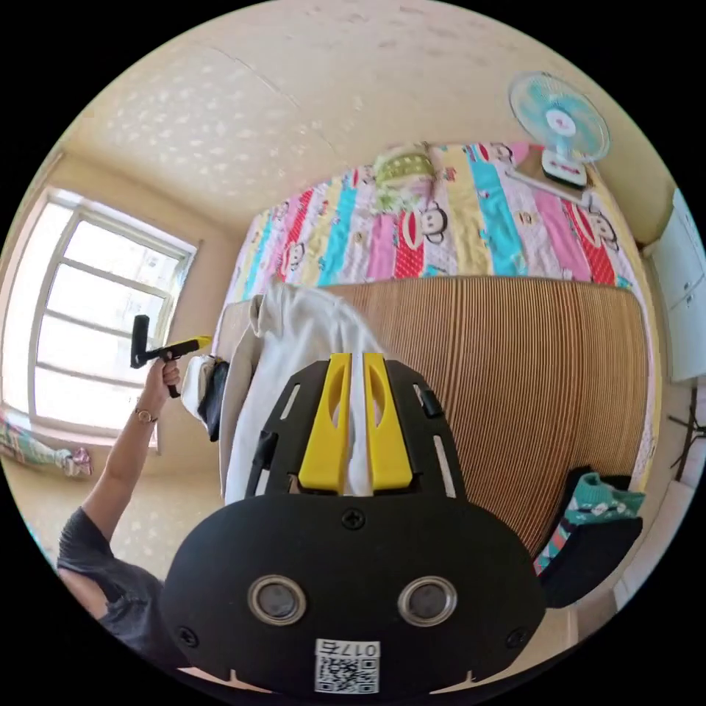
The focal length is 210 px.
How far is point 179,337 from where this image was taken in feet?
4.759

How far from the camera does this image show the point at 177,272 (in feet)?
4.895
